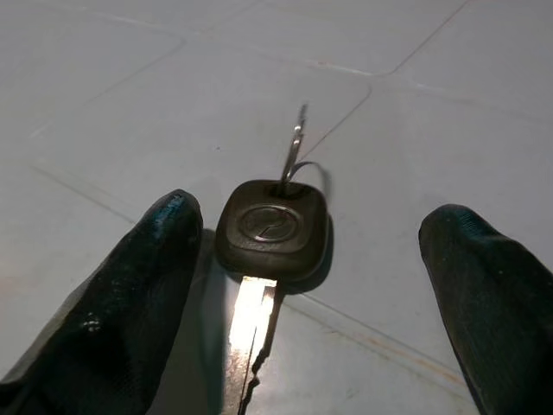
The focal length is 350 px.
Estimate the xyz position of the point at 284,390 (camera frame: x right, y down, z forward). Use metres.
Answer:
(0.002, 0.044, 0.082)

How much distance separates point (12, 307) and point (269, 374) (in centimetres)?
7.6

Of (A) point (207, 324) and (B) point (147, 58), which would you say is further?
(B) point (147, 58)

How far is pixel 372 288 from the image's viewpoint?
0.096 meters

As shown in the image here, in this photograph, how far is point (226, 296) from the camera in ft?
0.317

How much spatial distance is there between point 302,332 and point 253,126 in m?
0.085

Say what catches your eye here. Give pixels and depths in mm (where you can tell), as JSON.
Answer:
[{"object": "key", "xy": [269, 237], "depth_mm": 96}, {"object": "thin wire ring", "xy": [295, 147]}]

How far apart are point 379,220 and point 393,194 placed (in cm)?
1.2

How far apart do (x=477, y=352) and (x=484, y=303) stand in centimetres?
1.2

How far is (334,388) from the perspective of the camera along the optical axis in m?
0.081

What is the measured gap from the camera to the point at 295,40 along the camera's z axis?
183 mm

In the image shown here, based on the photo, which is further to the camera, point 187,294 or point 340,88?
point 340,88

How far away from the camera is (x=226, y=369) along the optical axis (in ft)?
0.277

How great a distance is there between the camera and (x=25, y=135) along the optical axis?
0.151 metres

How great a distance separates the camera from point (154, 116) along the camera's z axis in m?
0.151

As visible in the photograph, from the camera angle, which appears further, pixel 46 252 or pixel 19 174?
pixel 19 174

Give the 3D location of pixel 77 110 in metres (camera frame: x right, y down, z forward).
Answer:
(-0.092, -0.044, 0.159)

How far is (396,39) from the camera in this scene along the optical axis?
0.582ft
